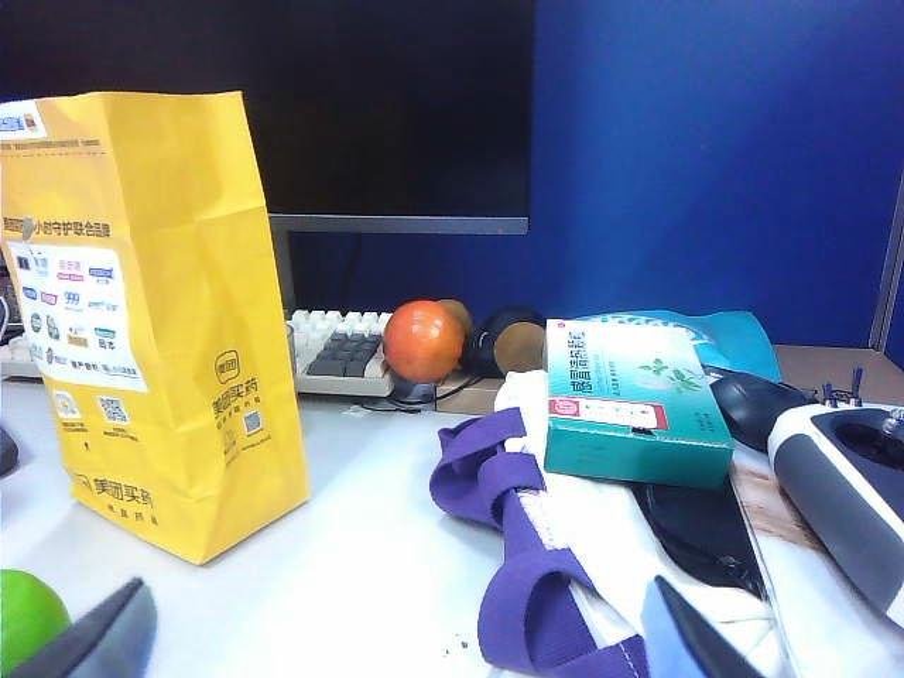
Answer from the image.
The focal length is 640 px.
Moving the teal box at pixel 636,403 horizontally to reach the green apple at pixel 30,616: right or left?
Left
Relative to the photo, should the green apple at pixel 30,616 be pushed down or up so it arrives at the teal box at pixel 636,403?
Up
Will moving the gripper forward by 3 inches undershoot the green apple at pixel 30,616 at the fingertips? True or false?
True
